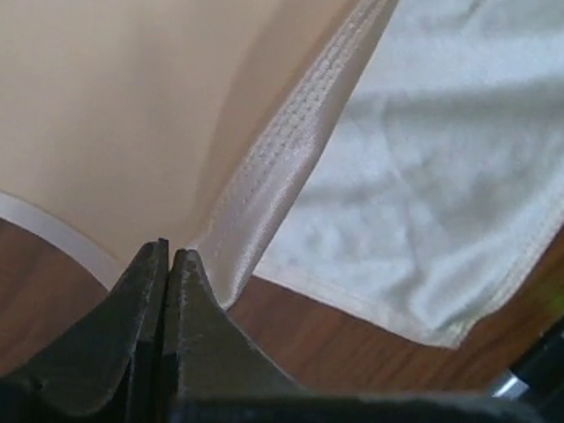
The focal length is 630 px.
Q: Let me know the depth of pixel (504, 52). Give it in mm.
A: ~226mm
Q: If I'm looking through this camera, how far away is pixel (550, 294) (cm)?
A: ~27.5cm
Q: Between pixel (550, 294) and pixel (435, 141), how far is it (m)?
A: ~0.088m
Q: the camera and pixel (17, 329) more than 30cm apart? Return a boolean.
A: false
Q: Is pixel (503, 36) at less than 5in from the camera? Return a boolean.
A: false
